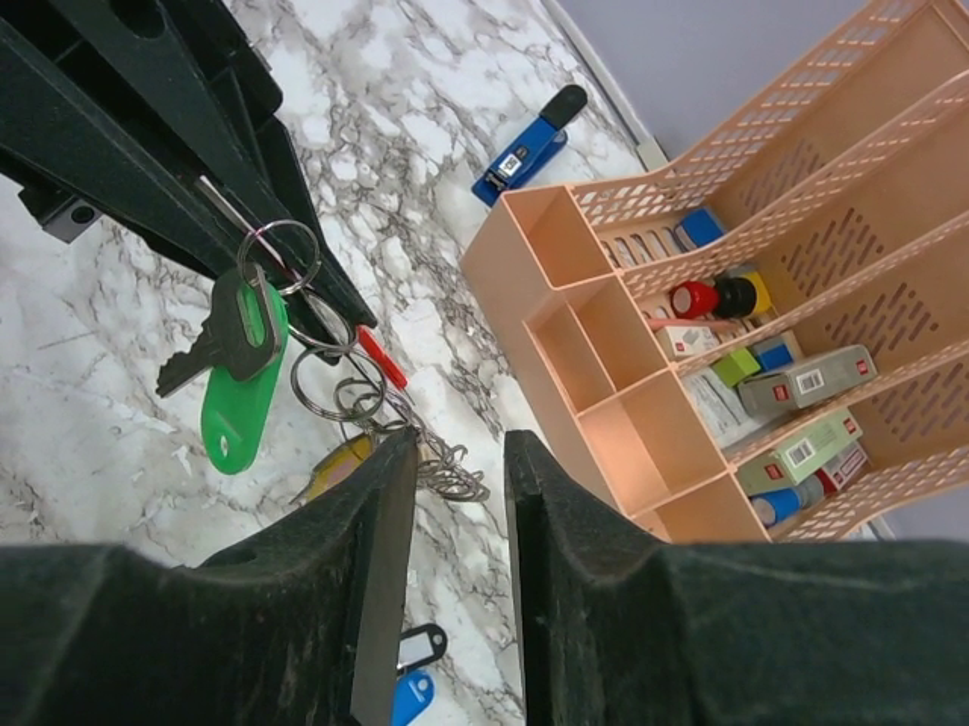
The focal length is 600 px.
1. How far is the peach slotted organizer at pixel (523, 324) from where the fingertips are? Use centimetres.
30.3 centimetres.
